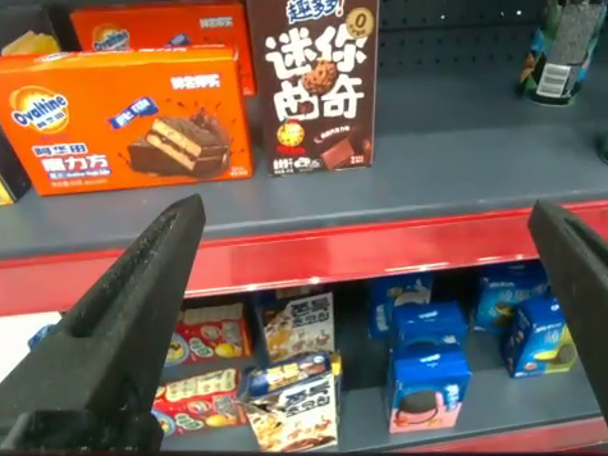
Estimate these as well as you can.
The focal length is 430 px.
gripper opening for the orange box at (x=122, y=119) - 10.2cm
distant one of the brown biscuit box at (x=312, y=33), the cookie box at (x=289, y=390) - the cookie box
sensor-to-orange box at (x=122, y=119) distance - 30.9cm
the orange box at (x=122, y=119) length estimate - 16.9cm
